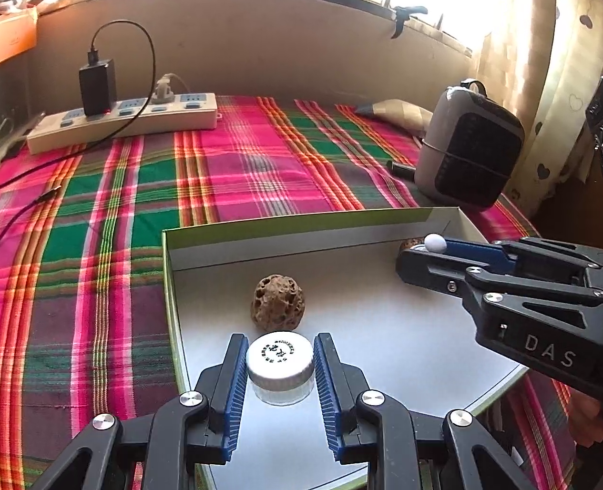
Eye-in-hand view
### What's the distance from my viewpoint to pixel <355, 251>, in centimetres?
21.5

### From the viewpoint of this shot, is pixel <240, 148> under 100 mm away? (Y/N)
N

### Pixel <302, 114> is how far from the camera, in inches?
16.4

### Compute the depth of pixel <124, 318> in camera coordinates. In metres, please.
0.143

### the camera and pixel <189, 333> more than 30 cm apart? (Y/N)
N

